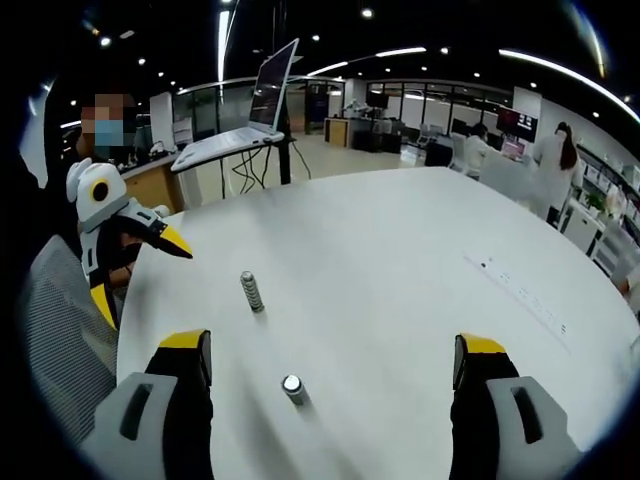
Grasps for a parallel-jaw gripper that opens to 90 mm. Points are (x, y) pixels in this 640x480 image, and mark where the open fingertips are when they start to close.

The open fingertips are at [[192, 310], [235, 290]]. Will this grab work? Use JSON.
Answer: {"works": false, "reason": "misses"}

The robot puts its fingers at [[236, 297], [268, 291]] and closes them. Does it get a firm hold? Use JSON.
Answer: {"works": true}

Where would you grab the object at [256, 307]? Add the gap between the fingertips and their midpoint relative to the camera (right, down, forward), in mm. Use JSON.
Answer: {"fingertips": [[228, 290], [277, 297]], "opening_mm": 61, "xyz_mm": [-87, 57, 224]}

